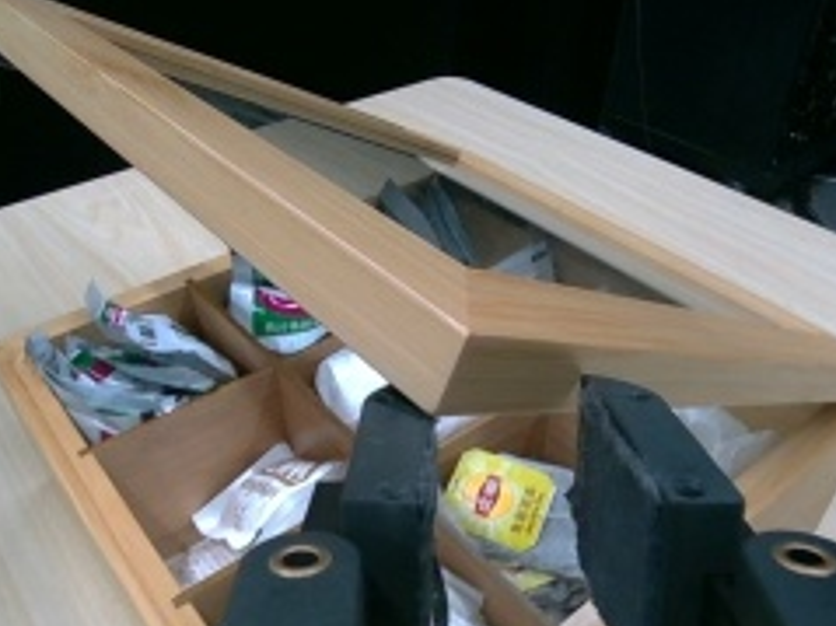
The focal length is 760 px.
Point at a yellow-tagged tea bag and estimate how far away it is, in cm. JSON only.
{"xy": [498, 491], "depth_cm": 24.2}
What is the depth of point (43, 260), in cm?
46.2
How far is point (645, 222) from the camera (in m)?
0.50
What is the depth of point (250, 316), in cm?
31.3
